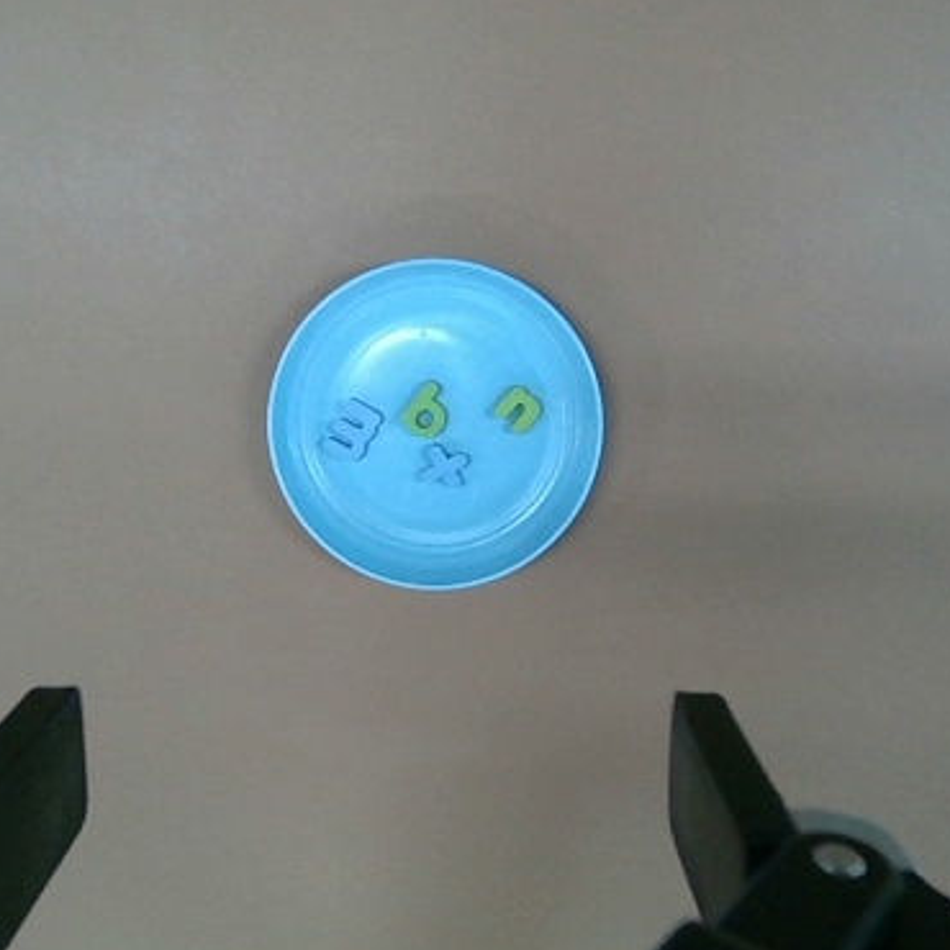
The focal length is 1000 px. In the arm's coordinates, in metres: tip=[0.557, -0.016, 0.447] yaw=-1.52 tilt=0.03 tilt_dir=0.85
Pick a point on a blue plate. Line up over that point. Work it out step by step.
Blue plate: at (435, 414)
Where the gripper would land: (439, 424)
Gap right in the image ≈ -0.002 m
Gap up in the image ≈ 0.006 m
Image right, in the arm's axes = (cos(yaw), sin(yaw)) = (cos(-1.52), sin(-1.52)) = (0.051, -0.999)
Image up, in the arm's axes = (-sin(yaw), cos(yaw)) = (0.999, 0.051)
Move = gap right × image right + gap up × image up = -0.002 × (0.051, -0.999) + 0.006 × (0.999, 0.051) = (0.006, 0.002) m
Goal = tip + move = (0.557, -0.016) + (0.006, 0.002) = (0.563, -0.014) m
Distance to move = √(0.006² + 0.002²) = 0.006 m
Lined up before moving (within 0.02 m)? 0.006 < 0.02, so yes
